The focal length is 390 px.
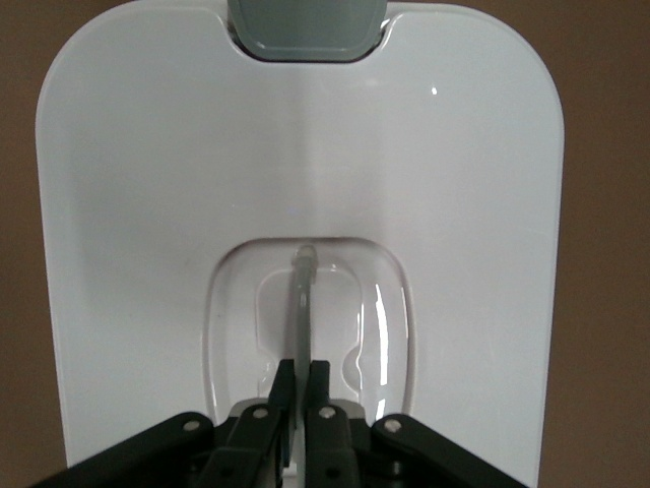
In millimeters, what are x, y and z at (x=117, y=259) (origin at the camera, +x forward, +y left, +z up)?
(176, 95, -5)

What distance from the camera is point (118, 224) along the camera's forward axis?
173mm

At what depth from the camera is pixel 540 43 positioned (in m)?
0.20

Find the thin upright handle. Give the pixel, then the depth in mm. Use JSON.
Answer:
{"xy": [302, 305], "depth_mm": 167}

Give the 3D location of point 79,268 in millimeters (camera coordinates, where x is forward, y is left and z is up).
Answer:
(175, 112, -9)

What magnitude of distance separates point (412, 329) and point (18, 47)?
0.23 meters

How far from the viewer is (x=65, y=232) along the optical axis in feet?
0.56

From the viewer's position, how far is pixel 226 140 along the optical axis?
0.17m

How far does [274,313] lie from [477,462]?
0.11m

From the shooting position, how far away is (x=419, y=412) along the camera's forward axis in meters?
0.20

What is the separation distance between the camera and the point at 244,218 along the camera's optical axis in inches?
6.90

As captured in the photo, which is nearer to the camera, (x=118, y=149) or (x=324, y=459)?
(x=324, y=459)

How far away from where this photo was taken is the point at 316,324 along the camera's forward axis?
190 mm

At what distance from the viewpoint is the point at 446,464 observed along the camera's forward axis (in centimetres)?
9.4

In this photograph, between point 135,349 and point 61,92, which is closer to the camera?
point 61,92

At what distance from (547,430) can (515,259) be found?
12.8cm

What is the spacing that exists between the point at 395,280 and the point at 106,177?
0.14m

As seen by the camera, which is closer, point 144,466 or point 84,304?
point 144,466
